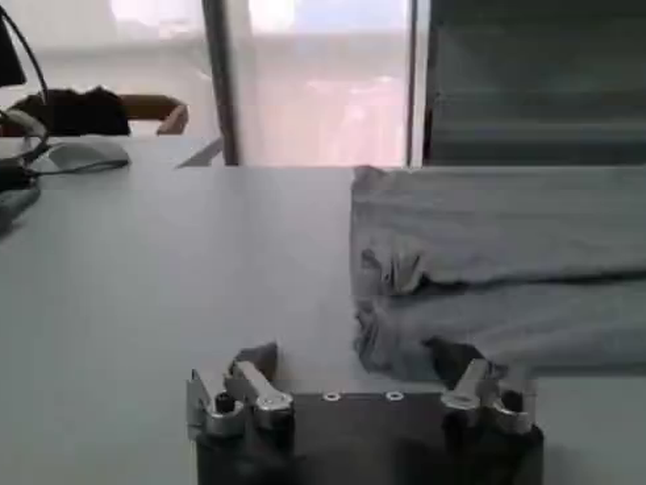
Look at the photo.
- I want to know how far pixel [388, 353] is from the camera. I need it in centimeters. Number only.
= 21
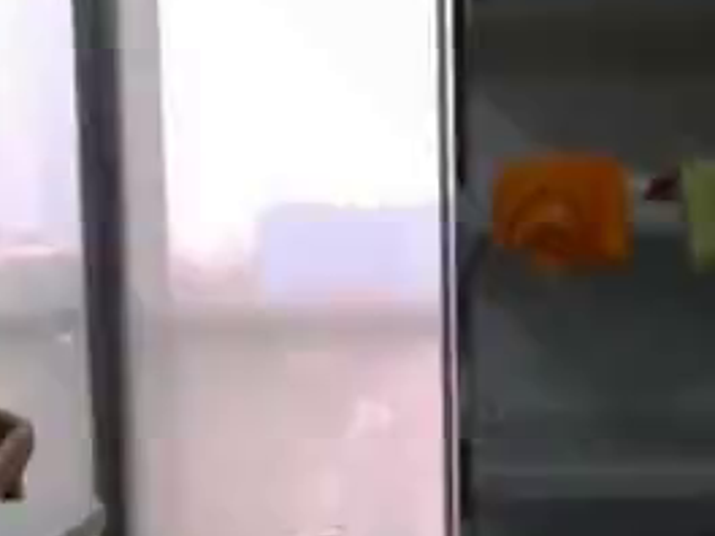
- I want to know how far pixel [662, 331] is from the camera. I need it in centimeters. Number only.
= 153
